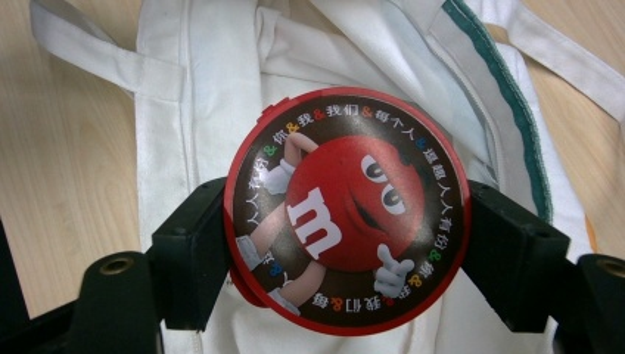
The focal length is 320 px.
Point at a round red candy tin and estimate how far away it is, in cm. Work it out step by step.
Pixel: (345, 202)
Endpoints: (347, 87), (347, 334)
Size in the image = 334 − 87 = 247 px
Physical size ≈ 6.0 cm
Distance = focal length × physical size ÷ size in the image = 320 × 6.0 ÷ 247 = 7.8 cm
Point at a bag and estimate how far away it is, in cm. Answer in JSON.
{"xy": [230, 55], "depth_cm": 22.1}
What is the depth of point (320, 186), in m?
0.078
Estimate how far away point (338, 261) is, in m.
0.078
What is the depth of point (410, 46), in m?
0.199
